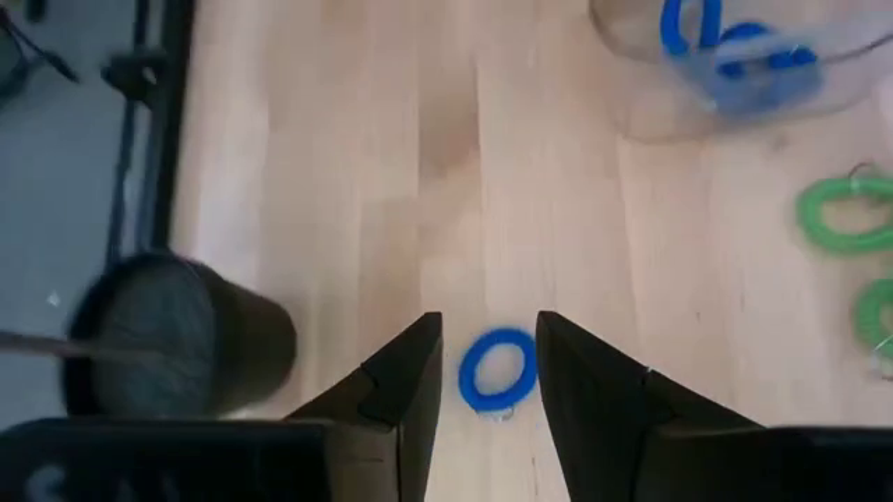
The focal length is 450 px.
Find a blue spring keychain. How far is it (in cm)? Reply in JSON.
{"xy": [497, 370], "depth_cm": 28.9}
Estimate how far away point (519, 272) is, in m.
0.30
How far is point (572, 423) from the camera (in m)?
0.08
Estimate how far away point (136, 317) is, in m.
0.28
